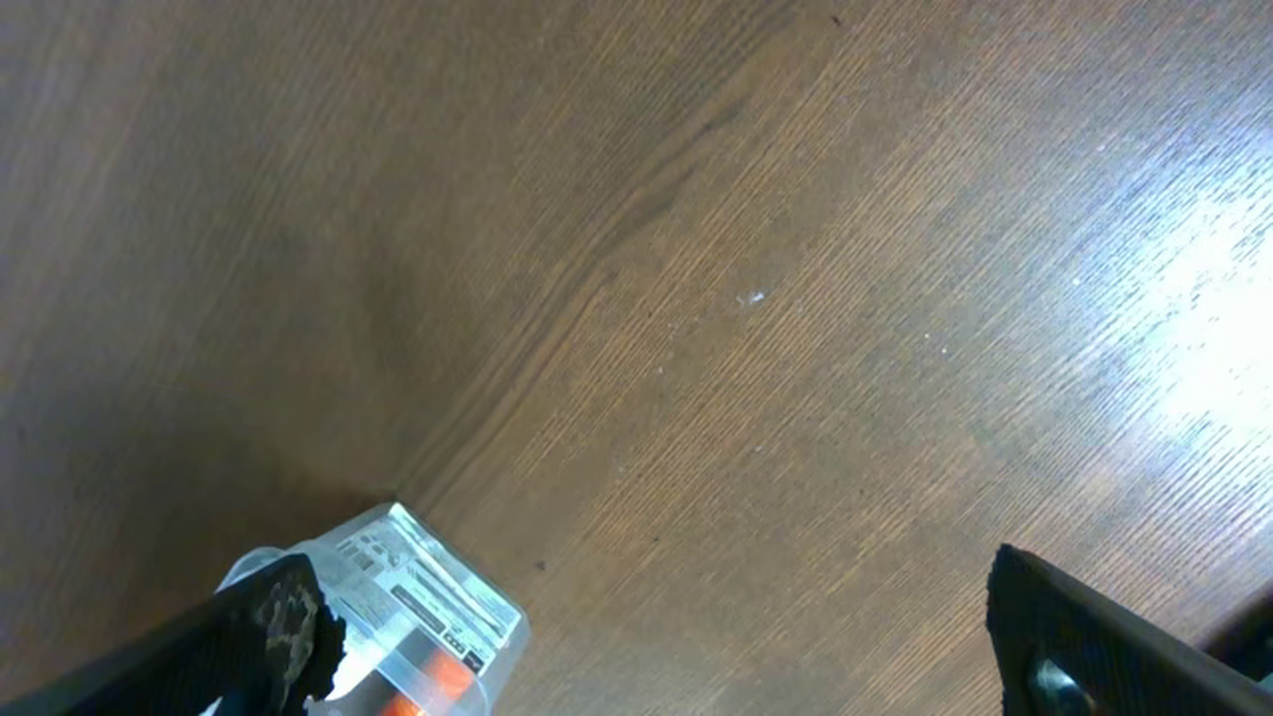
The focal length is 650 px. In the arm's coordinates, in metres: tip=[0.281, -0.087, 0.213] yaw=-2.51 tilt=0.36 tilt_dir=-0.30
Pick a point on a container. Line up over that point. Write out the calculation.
Container: at (440, 629)
Where the gripper would land: (733, 364)
Gap right in the image ≈ -0.126 m
Gap up in the image ≈ -0.120 m
Image right, in the arm's axes = (cos(yaw), sin(yaw)) = (cos(-2.51), sin(-2.51)) = (-0.807, -0.590)
Image up, in the arm's axes = (-sin(yaw), cos(yaw)) = (0.590, -0.807)
Move = gap right × image right + gap up × image up = -0.126 × (-0.807, -0.590) + (-0.120) × (0.590, -0.807) = (0.031, 0.171) m
Goal = tip + move = (0.281, -0.087) + (0.031, 0.171) = (0.312, 0.084) m
Length of the move = √(0.031² + 0.171²) = 0.174 m
Lined up before the move (within 0.02 m)? 0.174 ≥ 0.02, so no
